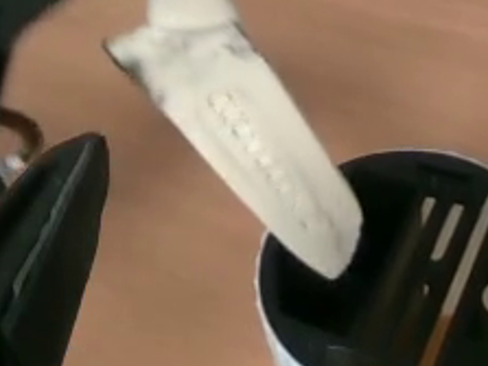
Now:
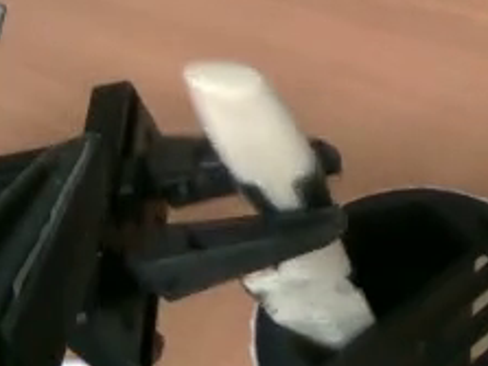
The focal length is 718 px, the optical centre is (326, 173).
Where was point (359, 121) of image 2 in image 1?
[356, 134]
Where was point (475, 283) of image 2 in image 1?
moved
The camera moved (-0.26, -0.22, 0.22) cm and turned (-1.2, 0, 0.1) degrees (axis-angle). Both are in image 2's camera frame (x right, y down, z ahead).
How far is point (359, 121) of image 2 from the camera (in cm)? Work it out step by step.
Match in image 1: (356, 134)
Lens distortion: small
Without the rotation = (356, 134) rotated by (1.2, 0, -0.1) degrees = (356, 119)
Parallax in x = 356 - 359 = -3 px, too small to triangulate
Estimated depth ≈ 69.1 cm
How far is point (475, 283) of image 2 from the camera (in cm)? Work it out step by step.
Match in image 1: it moved, so can't triangulate
Estimated depth ≈ 34.1 cm
